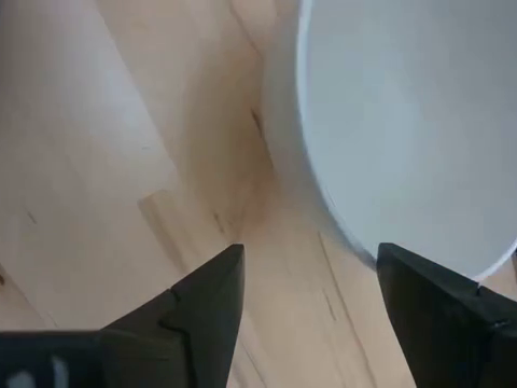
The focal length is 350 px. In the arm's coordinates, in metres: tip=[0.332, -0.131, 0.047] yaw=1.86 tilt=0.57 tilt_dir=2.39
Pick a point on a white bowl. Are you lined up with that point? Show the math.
White bowl: pixel (411, 92)
Where the gripper would land: (234, 225)
Gap right in the picture ≈ 0.095 m
Gap up in the picture ≈ 0.068 m
Picture right, in the arm's axes = (cos(yaw), sin(yaw)) = (cos(1.86), sin(1.86)) = (-0.285, 0.958)
Picture up, in the arm's axes = (-sin(yaw), cos(yaw)) = (-0.958, -0.285)
Move = gap right × picture right + gap up × picture up = 0.095 × (-0.285, 0.958) + 0.068 × (-0.958, -0.285) = (-0.092, 0.072) m
New position = tip + move = (0.332, -0.131) + (-0.092, 0.072) = (0.240, -0.059) m
Distance to move = √((-0.092)² + 0.072²) = 0.117 m
Lined up (within 0.02 m)? 0.117 ≥ 0.02, so no
